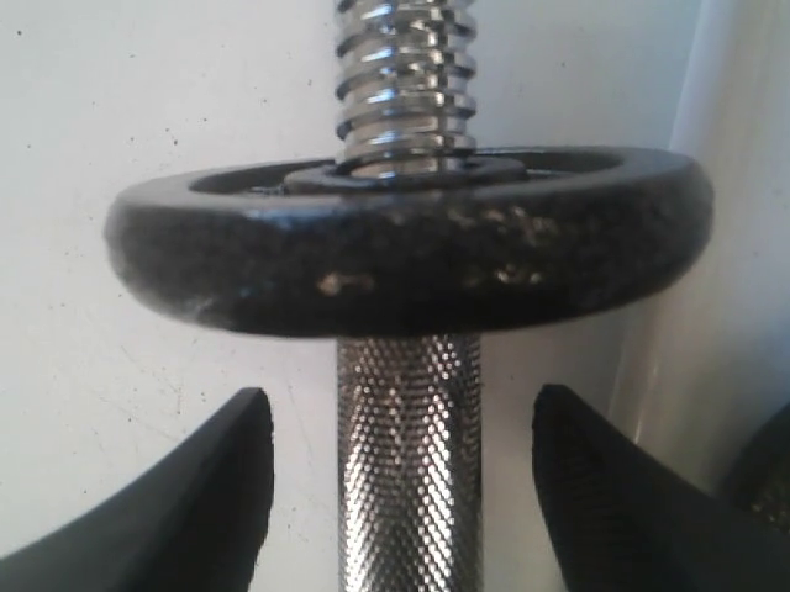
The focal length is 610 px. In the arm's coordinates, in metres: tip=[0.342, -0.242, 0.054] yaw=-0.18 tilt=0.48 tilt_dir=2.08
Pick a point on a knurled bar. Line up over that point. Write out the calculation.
Knurled bar: pixel (407, 458)
Spot straight below the gripper: (401, 430)
Gap right in the image ≈ 0.009 m
Gap up in the image ≈ 0.003 m
Image right, in the arm's axes = (cos(yaw), sin(yaw)) = (cos(-0.18), sin(-0.18)) = (0.984, -0.179)
Image up, in the arm's axes = (-sin(yaw), cos(yaw)) = (0.179, 0.984)
Move = gap right × image right + gap up × image up = 0.009 × (0.984, -0.179) + 0.003 × (0.179, 0.984) = (0.009, 0.001) m
New position = tip + move = (0.342, -0.242) + (0.009, 0.001) = (0.351, -0.241) m
Distance to move = √(0.009² + 0.001²) = 0.009 m
Already lined up (within 0.02 m)? 0.009 < 0.02, so yes
